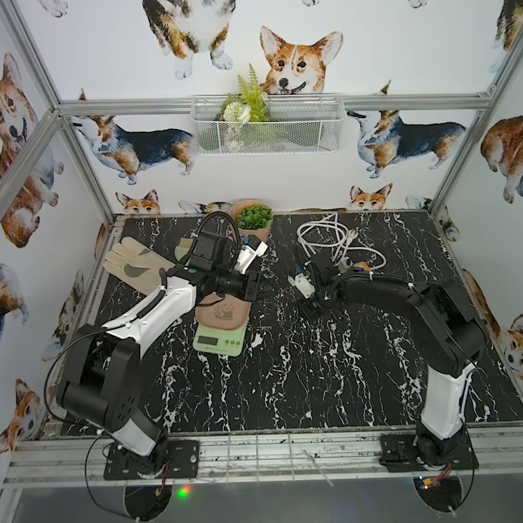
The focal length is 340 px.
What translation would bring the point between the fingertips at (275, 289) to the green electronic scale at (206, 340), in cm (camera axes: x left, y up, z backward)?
18.1, -15.0, -9.9
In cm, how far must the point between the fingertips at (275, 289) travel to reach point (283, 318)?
18.7
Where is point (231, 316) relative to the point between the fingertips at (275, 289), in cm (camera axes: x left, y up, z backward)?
11.5, -9.1, -12.4
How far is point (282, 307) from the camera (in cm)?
100.4
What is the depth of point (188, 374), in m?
0.878
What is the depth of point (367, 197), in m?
1.238
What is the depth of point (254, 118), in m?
0.846
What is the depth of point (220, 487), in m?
0.745
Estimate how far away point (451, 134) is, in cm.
104.6
